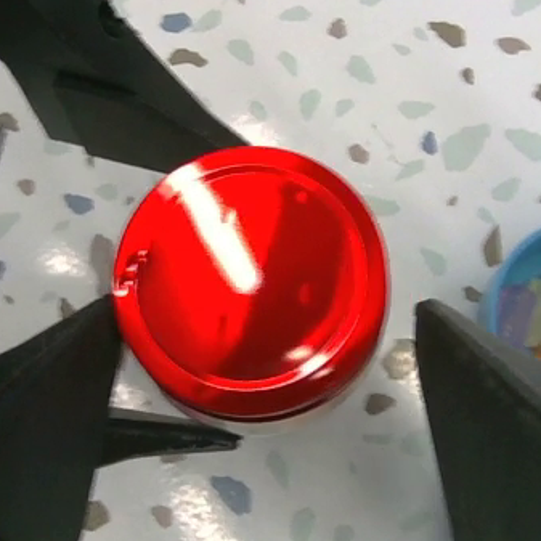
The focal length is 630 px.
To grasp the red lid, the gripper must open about 0.061 m.
